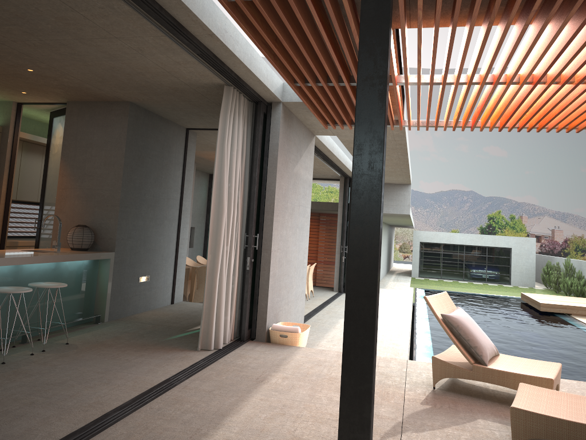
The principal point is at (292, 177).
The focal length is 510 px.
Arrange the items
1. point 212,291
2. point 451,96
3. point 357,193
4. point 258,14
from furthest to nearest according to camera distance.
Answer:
point 212,291 > point 451,96 > point 258,14 > point 357,193

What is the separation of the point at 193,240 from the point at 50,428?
12193 mm

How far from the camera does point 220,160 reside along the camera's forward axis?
569 cm

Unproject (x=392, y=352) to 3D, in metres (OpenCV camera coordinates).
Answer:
(1.45, 2.53, 7.32)

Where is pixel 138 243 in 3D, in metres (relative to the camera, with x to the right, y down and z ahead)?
(-2.23, 0.95, 7.28)

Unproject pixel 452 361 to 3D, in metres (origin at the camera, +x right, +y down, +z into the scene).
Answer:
(1.50, 1.72, 4.73)

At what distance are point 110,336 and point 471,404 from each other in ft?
12.9

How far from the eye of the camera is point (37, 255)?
5388 millimetres

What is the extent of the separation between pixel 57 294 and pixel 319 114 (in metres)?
3.80

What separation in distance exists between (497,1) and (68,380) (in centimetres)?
424

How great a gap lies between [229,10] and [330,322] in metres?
7.24

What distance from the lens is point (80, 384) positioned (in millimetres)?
4083

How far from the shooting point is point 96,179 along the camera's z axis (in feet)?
22.7

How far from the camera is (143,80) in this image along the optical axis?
5.84m

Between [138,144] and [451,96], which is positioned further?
[138,144]

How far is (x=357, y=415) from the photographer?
193cm

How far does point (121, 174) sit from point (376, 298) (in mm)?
5563

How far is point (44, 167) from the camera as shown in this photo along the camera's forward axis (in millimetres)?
7840

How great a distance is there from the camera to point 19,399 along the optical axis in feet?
12.1

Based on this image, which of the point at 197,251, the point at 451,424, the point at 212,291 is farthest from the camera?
the point at 197,251

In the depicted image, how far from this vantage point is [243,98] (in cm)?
621

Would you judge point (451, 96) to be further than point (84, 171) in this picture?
No

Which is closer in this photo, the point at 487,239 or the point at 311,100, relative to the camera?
the point at 311,100
